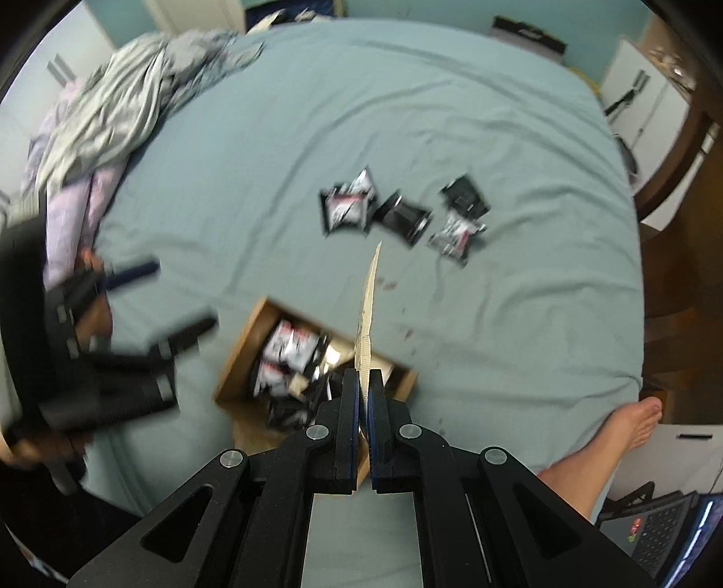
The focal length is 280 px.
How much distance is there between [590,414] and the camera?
0.956 ft

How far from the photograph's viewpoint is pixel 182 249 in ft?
1.235

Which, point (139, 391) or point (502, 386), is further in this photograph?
point (502, 386)

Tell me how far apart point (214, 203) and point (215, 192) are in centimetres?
2.4

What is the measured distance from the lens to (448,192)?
1.166 feet

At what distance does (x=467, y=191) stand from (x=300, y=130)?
0.998ft

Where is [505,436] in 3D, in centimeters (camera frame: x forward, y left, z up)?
(29.9, -18.3, -16.6)

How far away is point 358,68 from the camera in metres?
0.464

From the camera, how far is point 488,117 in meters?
0.414

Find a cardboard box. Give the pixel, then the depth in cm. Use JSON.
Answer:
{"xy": [240, 348], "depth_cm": 25.6}

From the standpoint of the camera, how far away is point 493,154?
1.292ft

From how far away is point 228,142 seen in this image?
42.5 cm

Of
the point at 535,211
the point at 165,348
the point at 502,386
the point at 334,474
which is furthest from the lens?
the point at 535,211

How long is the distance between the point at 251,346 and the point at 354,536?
279mm

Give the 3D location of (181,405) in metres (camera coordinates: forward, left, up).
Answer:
(0.323, 0.256, -0.141)

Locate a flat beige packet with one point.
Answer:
(368, 312)

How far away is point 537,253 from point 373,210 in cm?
24.9

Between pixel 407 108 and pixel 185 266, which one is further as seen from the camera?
pixel 407 108

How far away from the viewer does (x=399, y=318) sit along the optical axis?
1.122 feet
